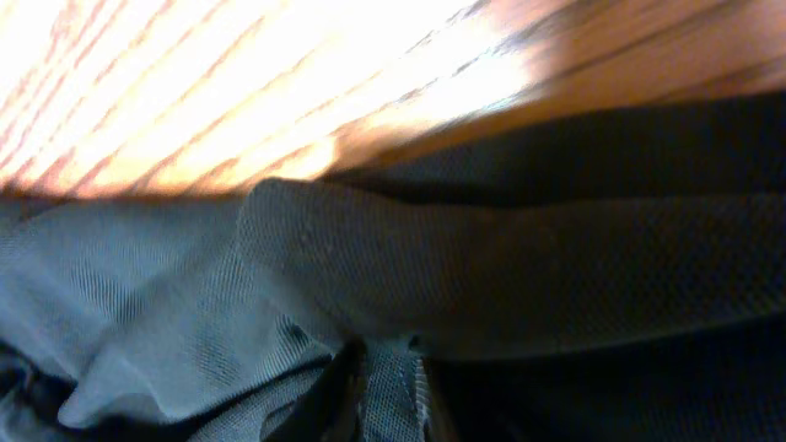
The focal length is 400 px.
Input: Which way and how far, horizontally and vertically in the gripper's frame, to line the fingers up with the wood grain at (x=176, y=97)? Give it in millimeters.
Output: left 55 mm, up 57 mm
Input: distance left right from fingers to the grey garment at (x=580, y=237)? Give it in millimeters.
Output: right 35 mm
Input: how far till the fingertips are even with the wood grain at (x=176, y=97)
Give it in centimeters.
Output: 3.4 cm
